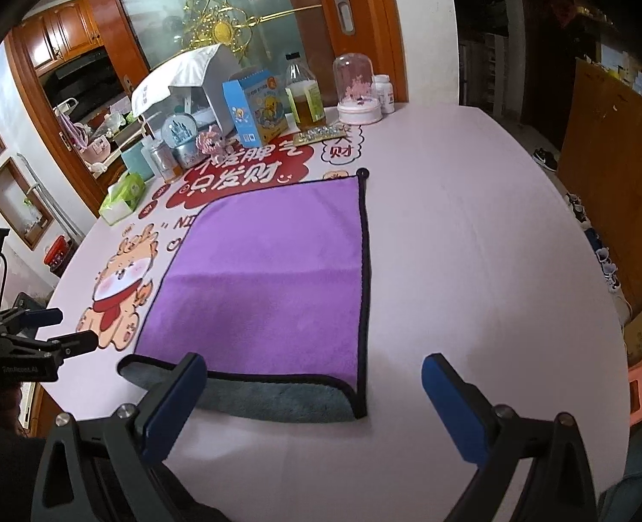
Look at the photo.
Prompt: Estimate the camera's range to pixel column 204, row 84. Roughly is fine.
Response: 52 centimeters

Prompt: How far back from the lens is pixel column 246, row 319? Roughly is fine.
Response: 27 centimeters

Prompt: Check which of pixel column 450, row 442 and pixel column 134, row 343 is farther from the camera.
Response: Pixel column 134, row 343

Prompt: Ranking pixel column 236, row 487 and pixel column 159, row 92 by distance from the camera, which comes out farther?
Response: Pixel column 159, row 92

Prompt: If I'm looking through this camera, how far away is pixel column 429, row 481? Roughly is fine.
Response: 14 centimeters

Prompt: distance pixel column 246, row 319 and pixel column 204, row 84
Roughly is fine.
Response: 62 centimeters

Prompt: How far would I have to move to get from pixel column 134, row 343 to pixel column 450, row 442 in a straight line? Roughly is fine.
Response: 39 centimeters

